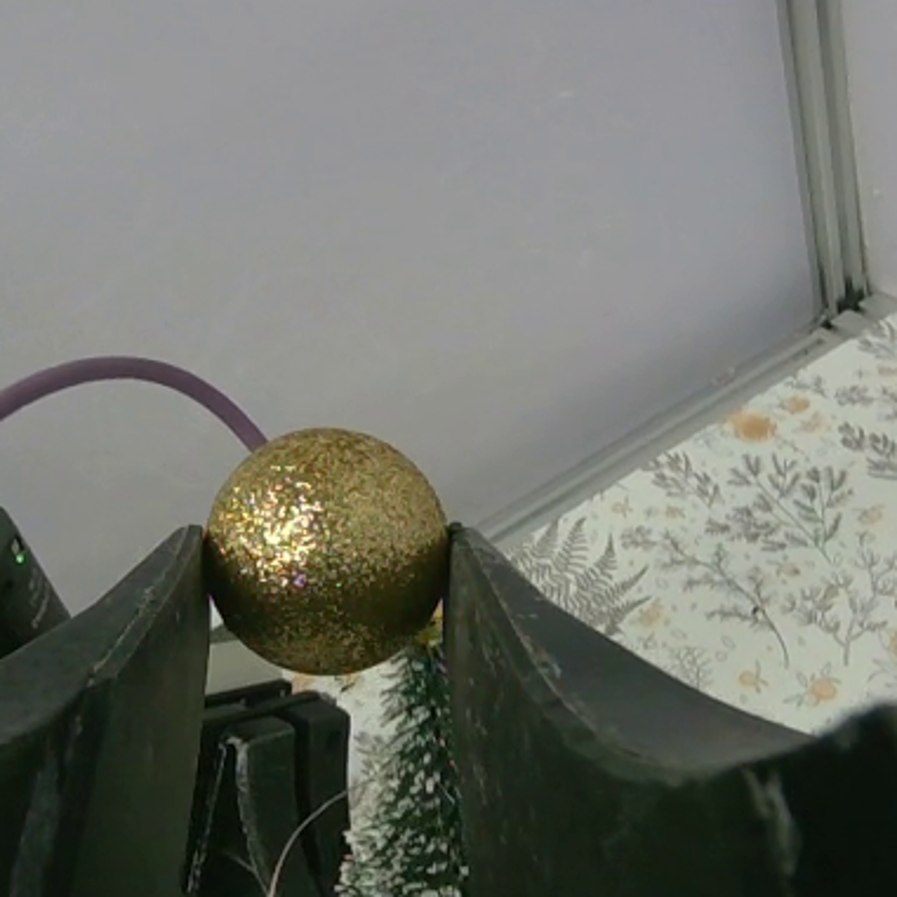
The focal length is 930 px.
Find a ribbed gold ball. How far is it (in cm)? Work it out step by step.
Pixel: (326, 528)
Edge pixels: (326, 429), (326, 672)
Apparent size = 672 - 429 = 243 px
Real size ≈ 3.6 cm
Depth = focal length * real size / apparent size = 930 * 3.6 / 243 = 13.8 cm
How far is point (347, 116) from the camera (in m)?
0.610
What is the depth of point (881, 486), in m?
0.633
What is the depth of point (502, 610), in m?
0.104
